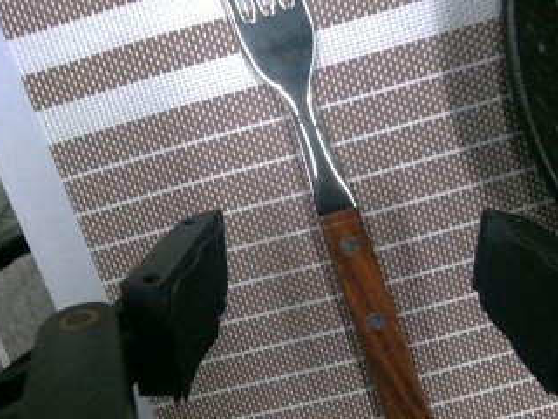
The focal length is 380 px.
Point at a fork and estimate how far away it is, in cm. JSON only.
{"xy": [272, 21], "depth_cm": 11.8}
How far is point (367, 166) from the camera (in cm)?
12.8
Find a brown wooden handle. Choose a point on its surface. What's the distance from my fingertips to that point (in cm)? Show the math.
Where the fingertips would meet: at (346, 231), depth ≈ 11.2 cm
Brown wooden handle: at (393, 370), depth ≈ 12.5 cm
Ahead = object depth - fingertip depth = 12.5 - 11.2 = 1.3 cm
Right of the fingertips ≈ 1.6 cm
Down from the fingertips ≈ 4.7 cm
Distance = √(ahead² + right² + down²) = √(1.3² + 1.6² + 4.7²) = 5.1 cm
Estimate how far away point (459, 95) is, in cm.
12.4
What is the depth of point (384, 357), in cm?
12.5
